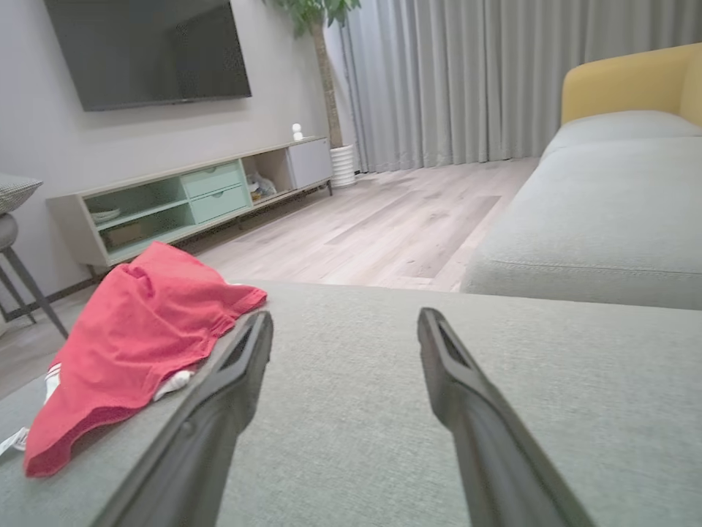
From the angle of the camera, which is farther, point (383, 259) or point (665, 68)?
point (665, 68)

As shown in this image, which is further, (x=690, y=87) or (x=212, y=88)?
(x=212, y=88)

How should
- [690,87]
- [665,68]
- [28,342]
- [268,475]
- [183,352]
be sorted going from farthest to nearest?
[665,68], [690,87], [28,342], [183,352], [268,475]

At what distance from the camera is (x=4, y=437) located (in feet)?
1.012

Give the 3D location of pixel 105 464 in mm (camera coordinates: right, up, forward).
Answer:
(-185, -151, 250)

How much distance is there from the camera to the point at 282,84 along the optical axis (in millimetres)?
3099

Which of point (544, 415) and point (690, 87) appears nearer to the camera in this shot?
point (544, 415)

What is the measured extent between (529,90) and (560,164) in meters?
2.552

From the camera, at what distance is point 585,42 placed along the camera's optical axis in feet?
9.279

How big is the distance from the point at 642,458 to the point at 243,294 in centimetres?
40.2

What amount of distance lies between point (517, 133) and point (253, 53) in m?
2.293

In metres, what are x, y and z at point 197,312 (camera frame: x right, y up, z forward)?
(-0.166, -0.053, 0.380)

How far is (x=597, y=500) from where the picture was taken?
0.166 metres

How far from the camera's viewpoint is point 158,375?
1.004 feet

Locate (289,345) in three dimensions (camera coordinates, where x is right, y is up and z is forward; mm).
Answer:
(-61, -82, 350)

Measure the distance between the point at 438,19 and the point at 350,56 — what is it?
909 millimetres

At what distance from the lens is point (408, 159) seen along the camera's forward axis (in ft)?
12.679

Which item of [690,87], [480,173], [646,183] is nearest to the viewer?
[646,183]

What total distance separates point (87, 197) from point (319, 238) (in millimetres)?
1146

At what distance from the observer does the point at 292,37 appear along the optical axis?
318.6 cm

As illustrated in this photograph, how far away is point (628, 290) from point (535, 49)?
3256mm

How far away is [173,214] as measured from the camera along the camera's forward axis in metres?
2.188

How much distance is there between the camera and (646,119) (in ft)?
5.610
